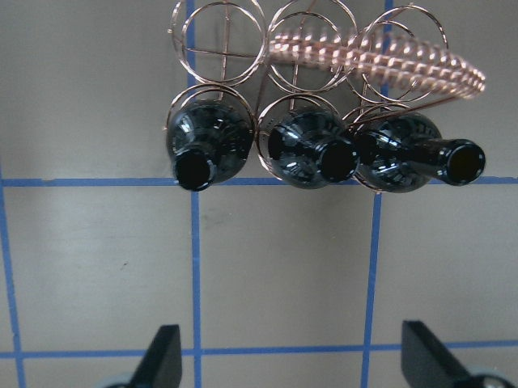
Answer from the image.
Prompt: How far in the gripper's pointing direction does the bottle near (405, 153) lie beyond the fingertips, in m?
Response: 0.143 m.

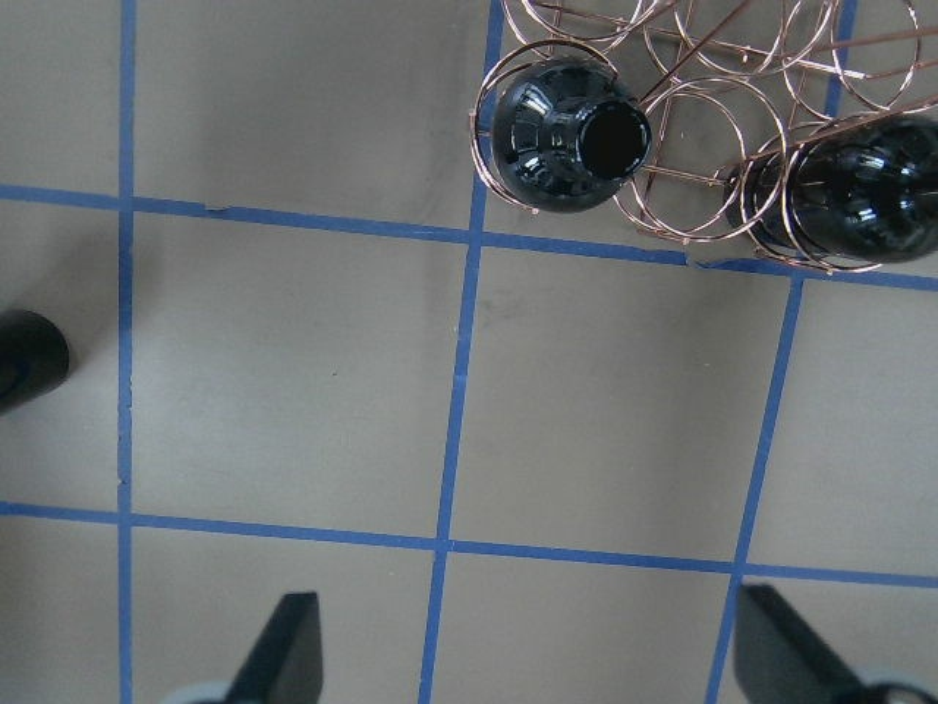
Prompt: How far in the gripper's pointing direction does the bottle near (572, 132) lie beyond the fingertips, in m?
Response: 0.087 m.

